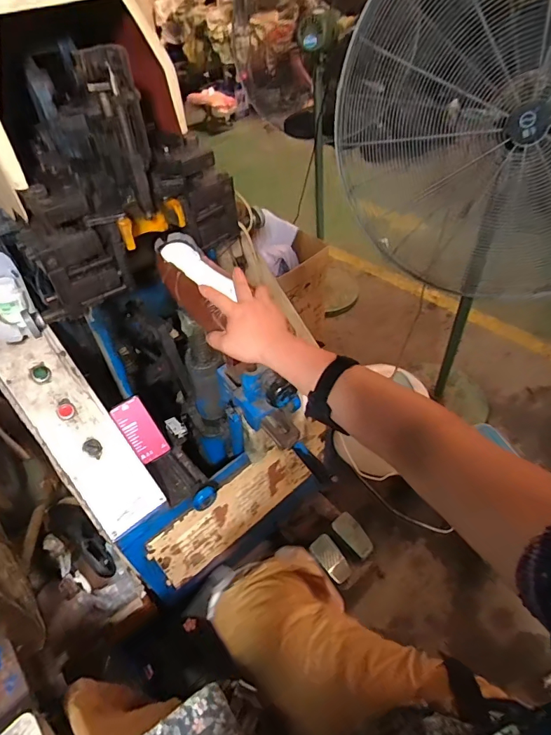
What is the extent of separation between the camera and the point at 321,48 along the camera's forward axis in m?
1.57

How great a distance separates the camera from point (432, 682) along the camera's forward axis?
50.1 centimetres

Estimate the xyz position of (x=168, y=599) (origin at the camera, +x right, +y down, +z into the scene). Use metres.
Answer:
(-0.273, 0.593, 1.079)

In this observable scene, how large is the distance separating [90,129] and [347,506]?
1367 mm

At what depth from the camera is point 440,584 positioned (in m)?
1.28

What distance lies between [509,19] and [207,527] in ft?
3.88

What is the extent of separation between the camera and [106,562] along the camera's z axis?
1072mm

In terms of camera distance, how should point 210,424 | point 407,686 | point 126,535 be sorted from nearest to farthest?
1. point 407,686
2. point 126,535
3. point 210,424

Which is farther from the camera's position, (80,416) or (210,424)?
(210,424)

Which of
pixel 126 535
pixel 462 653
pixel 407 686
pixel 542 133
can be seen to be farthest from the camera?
pixel 462 653

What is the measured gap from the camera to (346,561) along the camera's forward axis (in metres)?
1.35

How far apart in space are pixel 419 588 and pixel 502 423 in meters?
0.85

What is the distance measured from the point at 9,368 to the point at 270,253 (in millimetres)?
918

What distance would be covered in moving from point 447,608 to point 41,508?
1188 mm

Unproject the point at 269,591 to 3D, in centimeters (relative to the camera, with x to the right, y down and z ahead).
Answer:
(-1.0, 36.3, 68.4)

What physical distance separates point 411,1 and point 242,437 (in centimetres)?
107.8

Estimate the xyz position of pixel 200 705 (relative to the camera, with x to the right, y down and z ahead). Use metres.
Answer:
(-0.102, 0.456, 0.569)

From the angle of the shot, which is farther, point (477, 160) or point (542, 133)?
point (477, 160)

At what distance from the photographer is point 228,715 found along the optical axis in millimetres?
560

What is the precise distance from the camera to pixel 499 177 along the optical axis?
34.40 inches

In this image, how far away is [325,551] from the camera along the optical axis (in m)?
1.36

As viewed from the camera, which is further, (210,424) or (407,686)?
(210,424)

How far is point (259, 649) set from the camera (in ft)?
2.12
